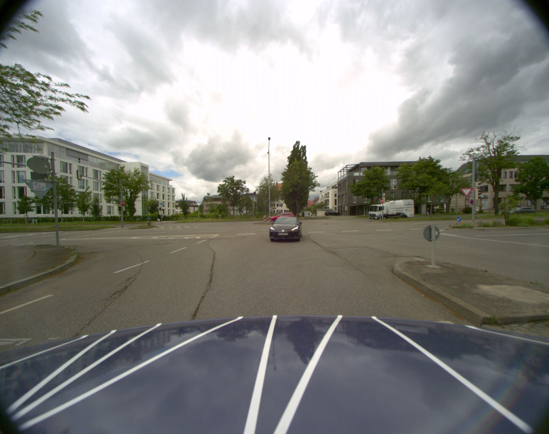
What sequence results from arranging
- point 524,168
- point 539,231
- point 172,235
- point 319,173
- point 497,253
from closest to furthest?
1. point 497,253
2. point 539,231
3. point 172,235
4. point 319,173
5. point 524,168

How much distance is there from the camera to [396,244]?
8750 mm

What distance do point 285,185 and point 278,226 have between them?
26487mm

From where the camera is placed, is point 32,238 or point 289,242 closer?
point 289,242

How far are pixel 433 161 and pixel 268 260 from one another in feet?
147

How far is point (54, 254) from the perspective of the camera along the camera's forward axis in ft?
28.7

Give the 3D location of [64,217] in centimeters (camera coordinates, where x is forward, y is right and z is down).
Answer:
(4165, -4563, -28)

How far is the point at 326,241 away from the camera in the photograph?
405 inches

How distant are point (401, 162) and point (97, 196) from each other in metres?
75.2

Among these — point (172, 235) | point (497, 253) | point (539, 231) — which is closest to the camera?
point (497, 253)

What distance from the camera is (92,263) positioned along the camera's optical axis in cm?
749

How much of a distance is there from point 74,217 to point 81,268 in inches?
2000

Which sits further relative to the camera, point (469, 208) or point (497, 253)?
point (469, 208)

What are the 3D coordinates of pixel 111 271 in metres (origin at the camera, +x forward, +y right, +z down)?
(6.16, -5.23, 1.69)

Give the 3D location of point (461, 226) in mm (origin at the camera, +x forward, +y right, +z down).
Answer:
(15239, 14682, 603)

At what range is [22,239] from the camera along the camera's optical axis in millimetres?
16656

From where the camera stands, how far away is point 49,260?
7.44 meters

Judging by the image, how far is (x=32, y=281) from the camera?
504 cm

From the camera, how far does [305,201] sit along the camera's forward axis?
45.5m

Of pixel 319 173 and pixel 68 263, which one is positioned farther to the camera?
pixel 319 173

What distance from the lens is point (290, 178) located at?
1507 inches

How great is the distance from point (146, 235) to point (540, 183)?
72.0m

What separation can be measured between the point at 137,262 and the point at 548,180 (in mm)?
69179
